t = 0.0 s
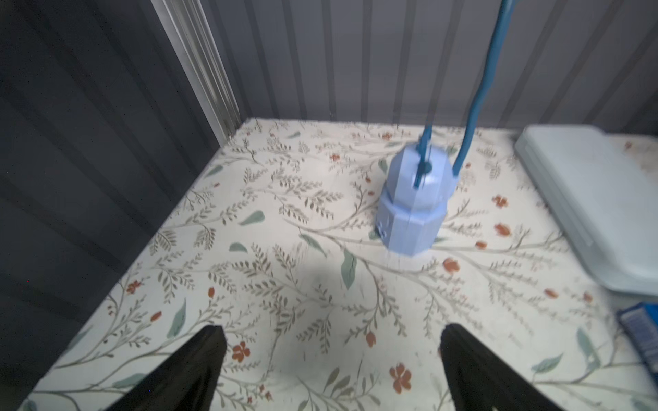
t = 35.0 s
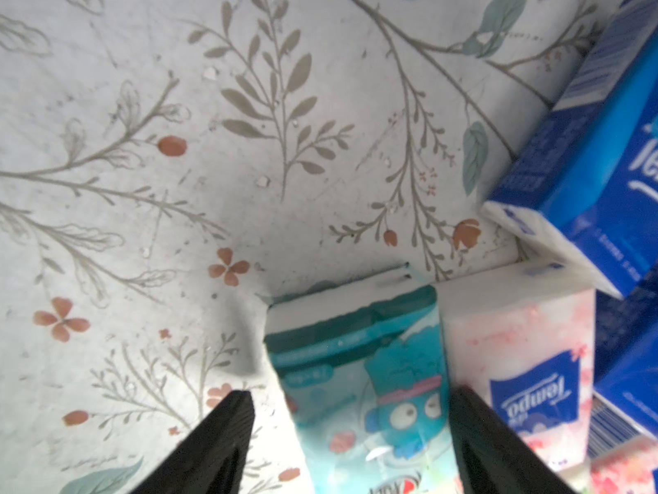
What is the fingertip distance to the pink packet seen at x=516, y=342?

about 0.059 meters

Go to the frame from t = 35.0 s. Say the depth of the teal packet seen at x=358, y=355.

about 0.079 meters

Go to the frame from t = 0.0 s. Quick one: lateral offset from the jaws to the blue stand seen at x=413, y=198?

right 0.067 meters

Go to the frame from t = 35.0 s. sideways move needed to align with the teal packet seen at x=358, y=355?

right 0.004 meters

